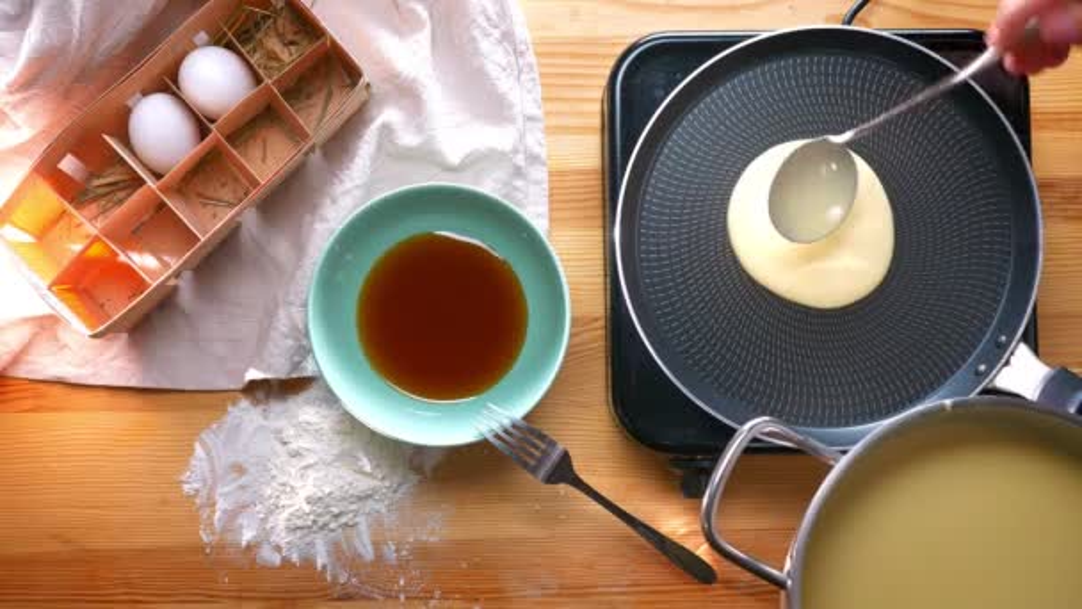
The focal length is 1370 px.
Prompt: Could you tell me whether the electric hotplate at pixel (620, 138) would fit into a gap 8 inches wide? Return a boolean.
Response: False

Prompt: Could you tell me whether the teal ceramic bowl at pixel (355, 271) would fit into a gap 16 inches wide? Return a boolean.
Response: True

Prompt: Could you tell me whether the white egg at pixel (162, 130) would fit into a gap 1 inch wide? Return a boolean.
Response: False

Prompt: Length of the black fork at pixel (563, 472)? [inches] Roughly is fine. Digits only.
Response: 8

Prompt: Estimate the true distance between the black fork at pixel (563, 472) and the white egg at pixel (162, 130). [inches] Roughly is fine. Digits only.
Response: 15

